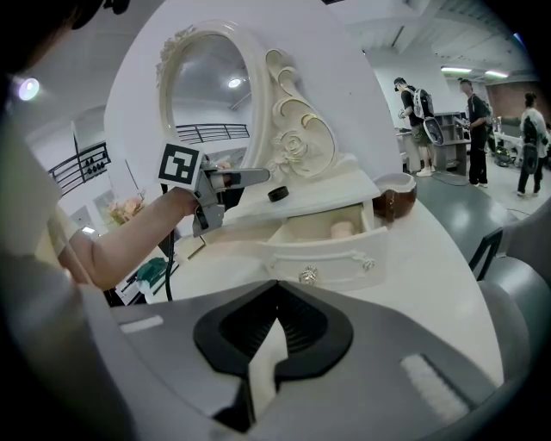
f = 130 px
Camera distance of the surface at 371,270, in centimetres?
It's about 12.0cm away.
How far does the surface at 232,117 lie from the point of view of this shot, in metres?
About 4.633m.
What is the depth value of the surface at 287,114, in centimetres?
24.0cm, roughly.
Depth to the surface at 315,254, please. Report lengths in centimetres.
Looks like 13.6cm.
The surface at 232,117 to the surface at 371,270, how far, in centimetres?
I'd say 662.0cm.
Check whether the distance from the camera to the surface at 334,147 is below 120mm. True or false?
False.
